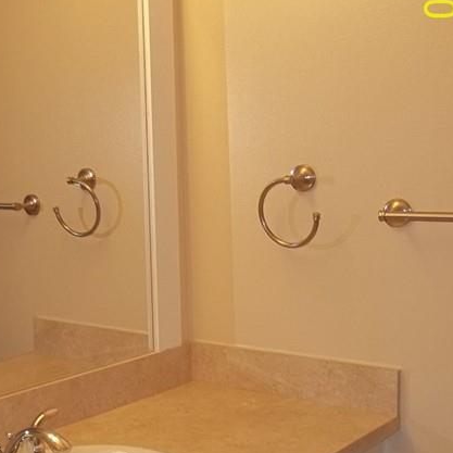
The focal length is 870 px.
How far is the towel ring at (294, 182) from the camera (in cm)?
187.7
